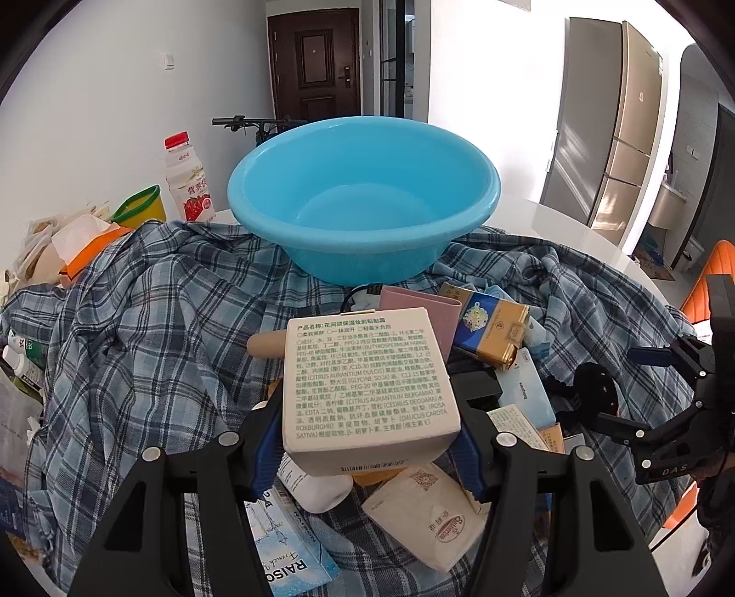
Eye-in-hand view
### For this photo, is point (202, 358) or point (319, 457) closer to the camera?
The nearer one is point (319, 457).

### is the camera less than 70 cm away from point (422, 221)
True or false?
True

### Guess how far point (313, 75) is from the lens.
Estimated at 288.2 cm.

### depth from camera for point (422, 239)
Approximately 20.8 cm.

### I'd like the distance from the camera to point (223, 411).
Depth: 19.1 cm.

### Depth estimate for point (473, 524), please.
Close to 13.5 cm.

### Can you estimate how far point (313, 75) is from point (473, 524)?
They're about 447.0 cm apart.

